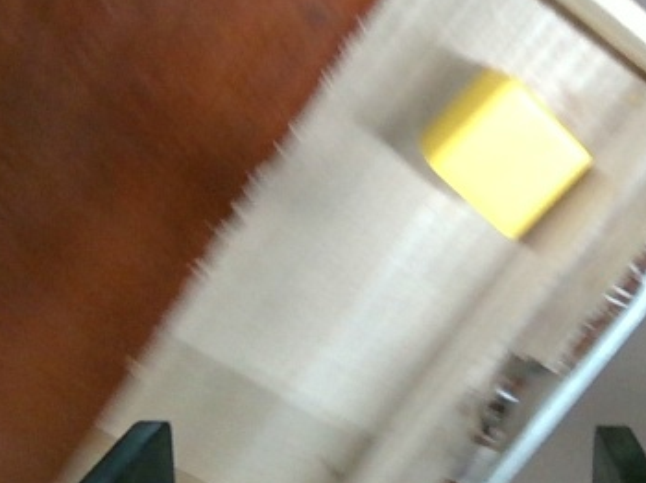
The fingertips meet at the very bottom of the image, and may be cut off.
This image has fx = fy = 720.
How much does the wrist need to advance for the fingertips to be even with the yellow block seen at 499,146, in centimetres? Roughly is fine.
14 cm
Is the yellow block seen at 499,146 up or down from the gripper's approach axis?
up
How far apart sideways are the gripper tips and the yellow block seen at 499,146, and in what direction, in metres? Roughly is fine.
0.04 m to the right
